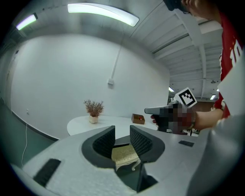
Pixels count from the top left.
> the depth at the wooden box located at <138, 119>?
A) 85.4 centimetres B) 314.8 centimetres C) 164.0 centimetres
A)
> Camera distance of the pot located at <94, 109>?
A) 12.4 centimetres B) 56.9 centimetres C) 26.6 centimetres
B)
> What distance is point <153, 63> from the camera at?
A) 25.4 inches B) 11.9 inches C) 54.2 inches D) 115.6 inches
C)
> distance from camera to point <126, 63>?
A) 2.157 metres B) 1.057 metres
B)
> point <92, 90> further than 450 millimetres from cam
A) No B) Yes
B)
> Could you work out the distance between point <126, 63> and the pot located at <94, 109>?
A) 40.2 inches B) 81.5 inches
A)
